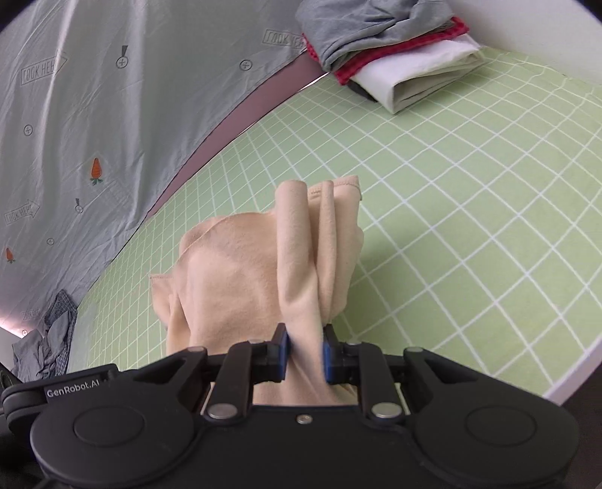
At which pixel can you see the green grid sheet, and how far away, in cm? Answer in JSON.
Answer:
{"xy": [452, 188], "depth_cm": 24.5}

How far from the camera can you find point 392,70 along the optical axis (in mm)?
296

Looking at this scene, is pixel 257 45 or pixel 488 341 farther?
pixel 257 45

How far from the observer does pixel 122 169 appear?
1.796 feet

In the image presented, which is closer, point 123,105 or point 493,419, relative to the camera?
point 493,419

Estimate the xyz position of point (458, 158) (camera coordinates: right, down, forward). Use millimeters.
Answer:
(164, -109, 256)

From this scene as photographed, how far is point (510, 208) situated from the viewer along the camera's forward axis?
0.201 m

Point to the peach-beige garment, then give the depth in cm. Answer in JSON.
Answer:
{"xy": [241, 271], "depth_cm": 15.3}

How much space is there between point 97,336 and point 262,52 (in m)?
0.769

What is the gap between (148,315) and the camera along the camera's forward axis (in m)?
0.419

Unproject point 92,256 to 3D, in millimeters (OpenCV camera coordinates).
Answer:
(-658, -11, 671)

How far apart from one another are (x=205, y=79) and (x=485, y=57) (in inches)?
22.62

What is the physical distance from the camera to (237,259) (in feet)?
0.508

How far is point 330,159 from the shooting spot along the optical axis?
0.366 m

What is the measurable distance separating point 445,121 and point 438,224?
0.163 meters

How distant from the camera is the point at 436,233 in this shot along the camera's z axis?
0.763 feet

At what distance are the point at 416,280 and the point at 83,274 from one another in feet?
3.099

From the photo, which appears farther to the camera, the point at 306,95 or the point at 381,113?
the point at 306,95

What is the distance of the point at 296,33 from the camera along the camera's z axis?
485 mm
